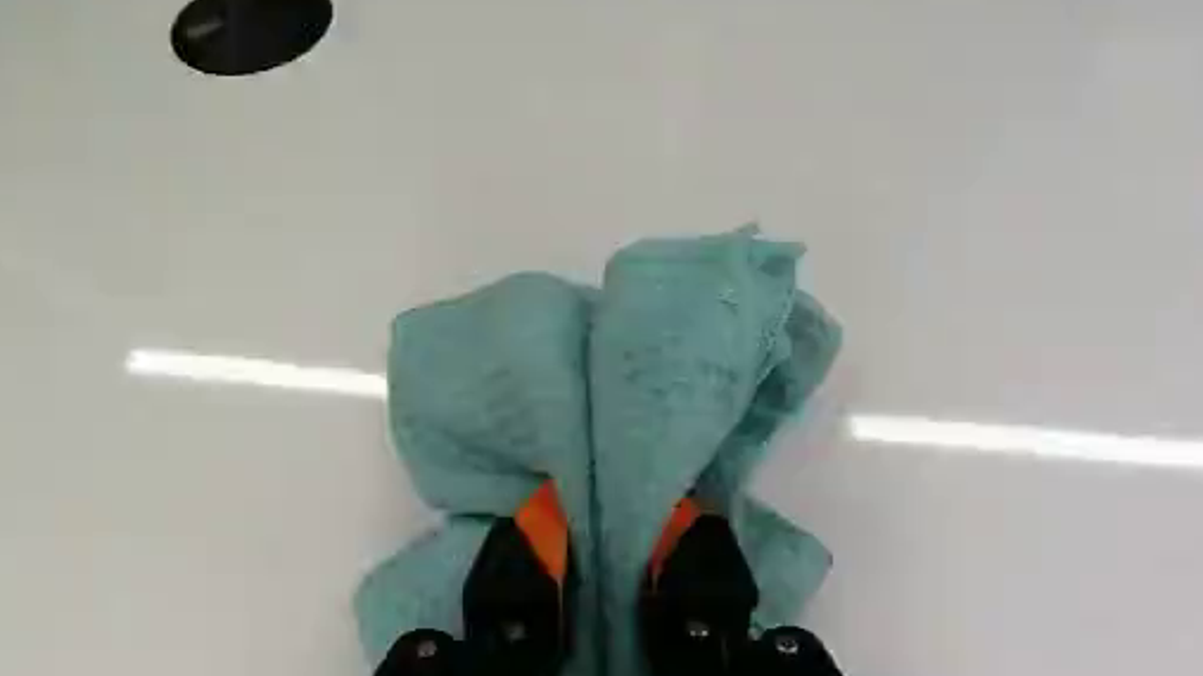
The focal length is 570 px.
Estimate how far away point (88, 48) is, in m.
0.301
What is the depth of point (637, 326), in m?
0.153
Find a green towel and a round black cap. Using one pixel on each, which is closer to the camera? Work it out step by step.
Green towel: at (694, 349), depth ~ 14.9 cm
Round black cap: at (250, 27), depth ~ 30.9 cm
Compare the depths: 14.9 < 30.9
Answer: green towel
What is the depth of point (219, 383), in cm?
22.2
